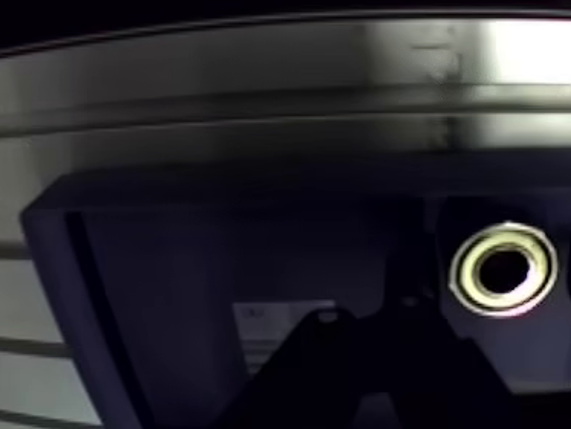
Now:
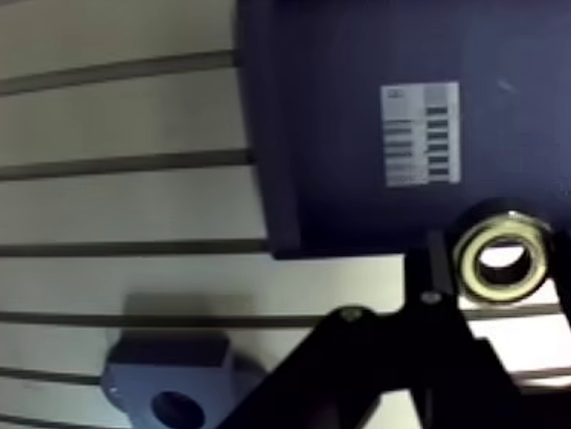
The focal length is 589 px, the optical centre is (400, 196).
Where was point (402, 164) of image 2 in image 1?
hidden
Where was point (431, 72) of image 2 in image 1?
[296, 289]
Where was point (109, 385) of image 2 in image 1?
out of view
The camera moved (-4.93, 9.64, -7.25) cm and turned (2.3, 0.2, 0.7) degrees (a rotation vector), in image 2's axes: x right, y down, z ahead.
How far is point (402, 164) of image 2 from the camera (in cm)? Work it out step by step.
Same point in image 1: hidden, so can't triangulate
Estimated depth ≈ 28.2 cm
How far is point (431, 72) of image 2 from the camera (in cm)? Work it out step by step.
Same point in image 1: (296, 289)
Lens distortion: small
Corrected for the turn = (296, 289) rotated by (-2.3, -0.2, -0.7) degrees = (294, 315)
Disparity in y = 315 - 72 = 243 px
Pixels from centre = 315 - 196 = 119 px
Depth = (focal length · move down - pixels from centre · move ahead) / disparity = (589 · 9.64 - 119 · (-7.25)) / 243 = (5677.96 - (-862.75)) / 243 = 6540.71 / 243 = 26.9 cm
